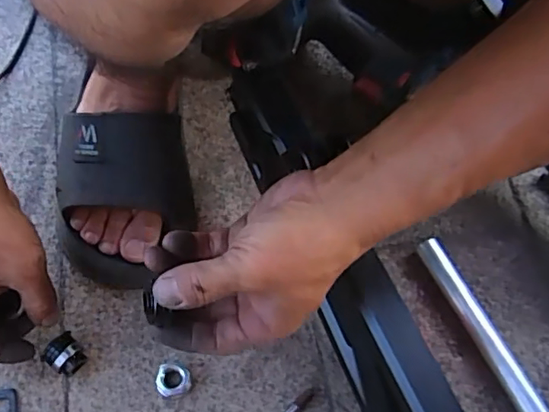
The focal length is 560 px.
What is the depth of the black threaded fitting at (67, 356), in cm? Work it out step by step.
Opposite edges: (51, 339), (78, 371)
True size ≈ 3.2 cm
Apparent size = √((78 − 51)² + (371 − 339)²) = 42 px
Distance from the camera = focal length × true size ÷ apparent size = 560 × 3.2 ÷ 42 = 42.7 cm
